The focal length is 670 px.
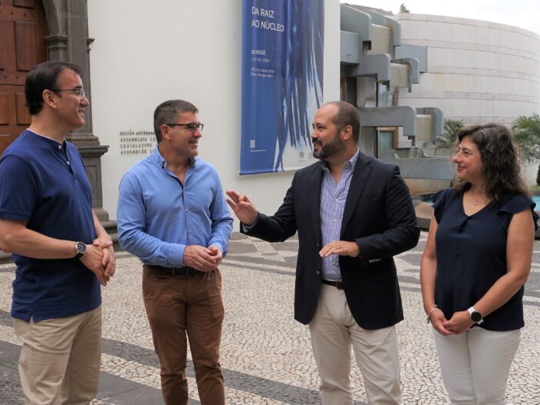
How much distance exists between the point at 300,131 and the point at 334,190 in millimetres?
10609

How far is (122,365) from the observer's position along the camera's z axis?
4472 millimetres

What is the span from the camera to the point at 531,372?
175 inches

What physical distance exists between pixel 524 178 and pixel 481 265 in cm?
44

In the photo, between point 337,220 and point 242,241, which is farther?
point 242,241

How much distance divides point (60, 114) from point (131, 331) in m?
3.04

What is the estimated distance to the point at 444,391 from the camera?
4.06 metres

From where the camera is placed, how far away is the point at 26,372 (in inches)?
103

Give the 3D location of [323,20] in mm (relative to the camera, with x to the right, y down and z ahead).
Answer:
(1099, -3753, 13924)

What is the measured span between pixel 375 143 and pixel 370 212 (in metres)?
18.1

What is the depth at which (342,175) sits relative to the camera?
3165 millimetres

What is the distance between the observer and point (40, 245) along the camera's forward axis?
2522 mm

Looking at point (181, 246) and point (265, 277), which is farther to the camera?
point (265, 277)

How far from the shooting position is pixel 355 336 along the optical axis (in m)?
3.07

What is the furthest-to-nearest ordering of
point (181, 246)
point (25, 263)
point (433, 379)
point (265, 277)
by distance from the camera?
point (265, 277) → point (433, 379) → point (181, 246) → point (25, 263)

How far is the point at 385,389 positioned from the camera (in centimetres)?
298

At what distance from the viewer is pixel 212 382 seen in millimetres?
3256

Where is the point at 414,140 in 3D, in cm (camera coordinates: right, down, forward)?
(419, -180, 1958)

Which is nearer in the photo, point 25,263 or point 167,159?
point 25,263

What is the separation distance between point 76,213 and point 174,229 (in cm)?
61

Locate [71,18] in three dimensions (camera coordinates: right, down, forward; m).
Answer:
(-2.81, -2.61, 9.54)

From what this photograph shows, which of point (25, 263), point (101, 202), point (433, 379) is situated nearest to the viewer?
point (25, 263)

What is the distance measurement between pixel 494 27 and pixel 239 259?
26.6 m
